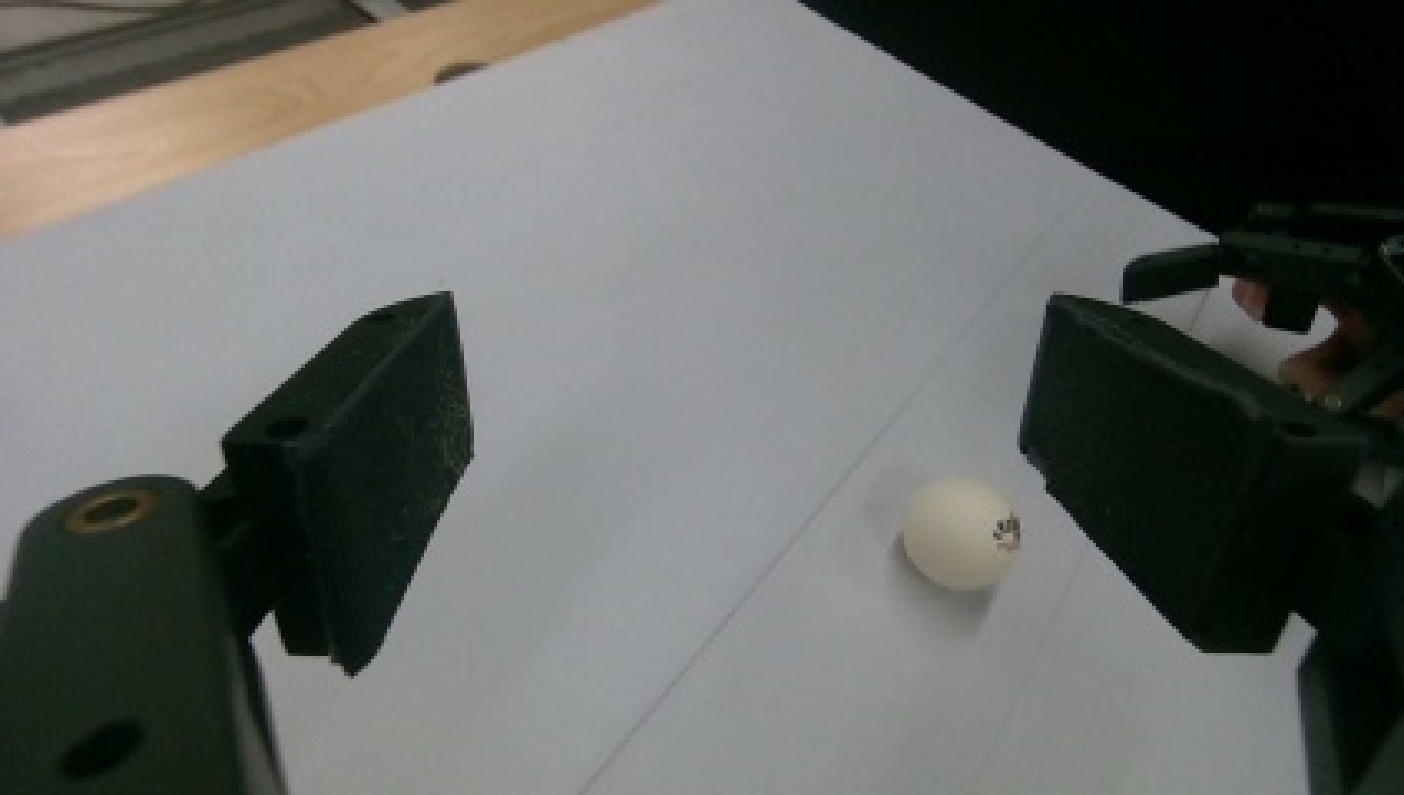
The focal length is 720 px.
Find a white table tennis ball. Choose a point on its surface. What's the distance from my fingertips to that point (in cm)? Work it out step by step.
Where the fingertips would meet: at (733, 366), depth ≈ 10.8 cm
White table tennis ball: at (961, 521), depth ≈ 24.2 cm
Forward = object depth − fingertip depth = 24.2 − 10.8 = 13.4 cm
Right of the fingertips ≈ 8.3 cm
Down from the fingertips ≈ 4.6 cm
Distance = √(forward² + right² + down²) = √(13.4² + 8.3² + 4.6²) = 16.4 cm
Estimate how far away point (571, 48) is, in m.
0.453
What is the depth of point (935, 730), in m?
0.233
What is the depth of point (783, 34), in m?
0.522
